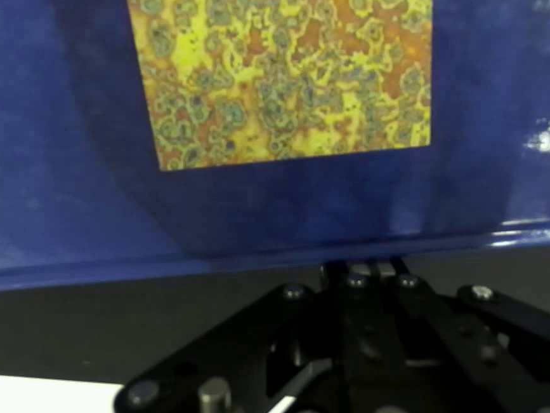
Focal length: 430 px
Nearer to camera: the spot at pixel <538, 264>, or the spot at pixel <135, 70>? The spot at pixel <135, 70> sits closer.
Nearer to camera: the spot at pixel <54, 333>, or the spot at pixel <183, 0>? The spot at pixel <183, 0> sits closer.
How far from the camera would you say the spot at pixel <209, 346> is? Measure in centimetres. That's 9.8 centimetres.
